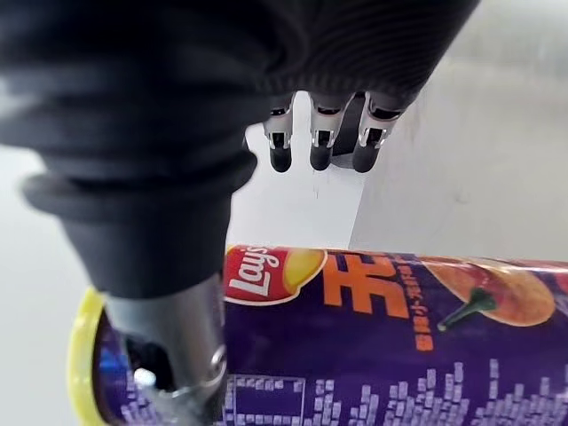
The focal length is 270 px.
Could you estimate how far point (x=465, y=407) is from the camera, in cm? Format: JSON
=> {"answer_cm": 7.5}
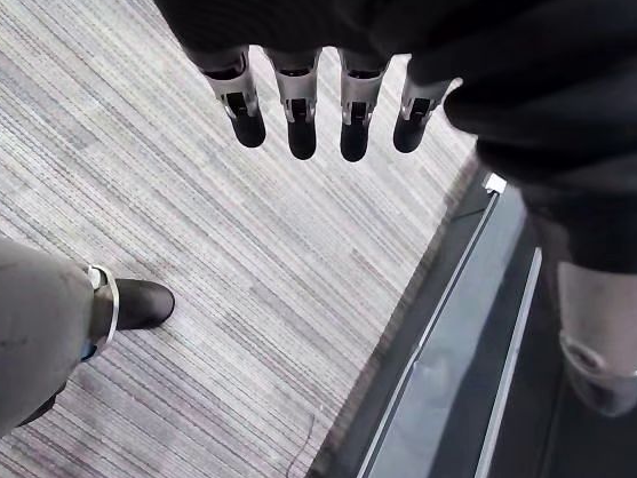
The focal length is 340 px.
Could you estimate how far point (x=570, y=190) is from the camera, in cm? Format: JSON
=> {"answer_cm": 5.9}
